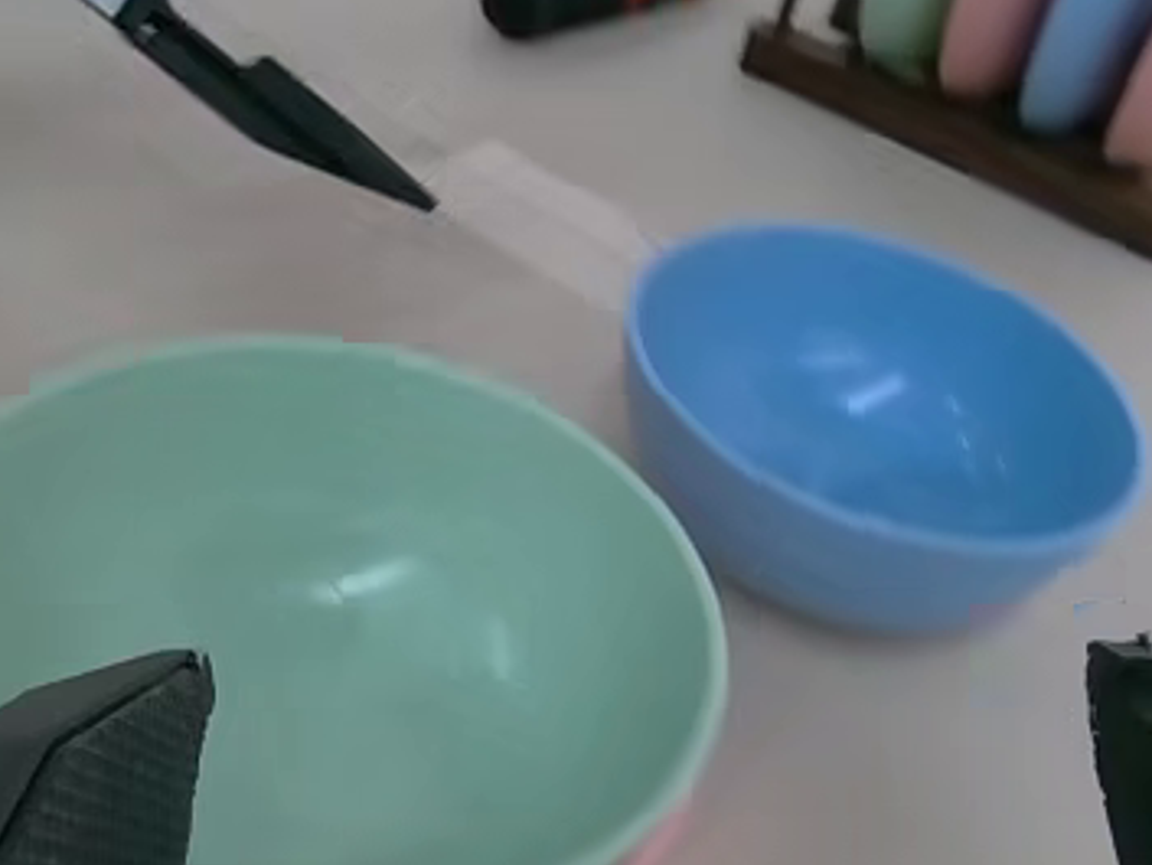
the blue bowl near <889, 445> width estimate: 5 in.
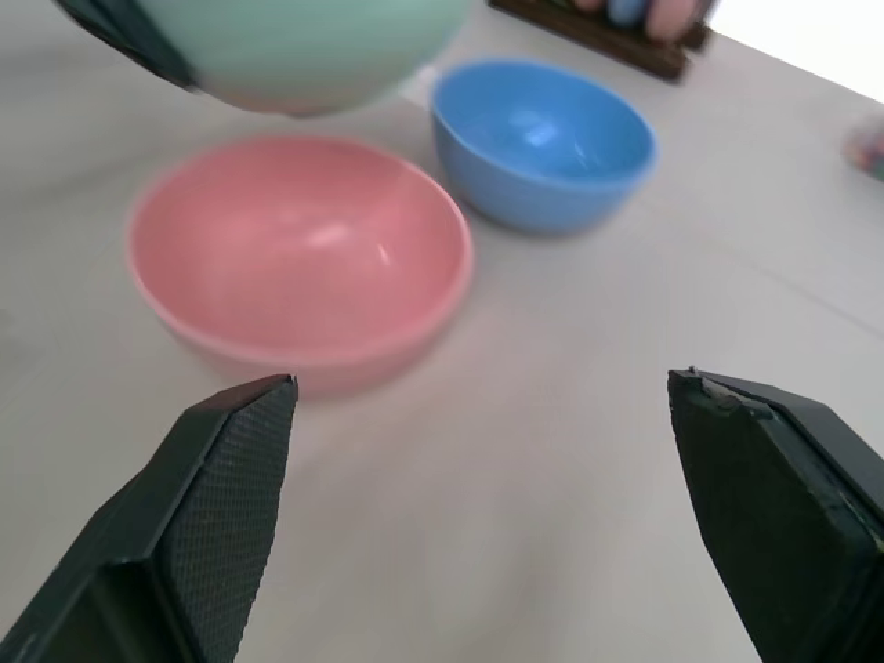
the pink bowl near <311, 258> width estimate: 5 in.
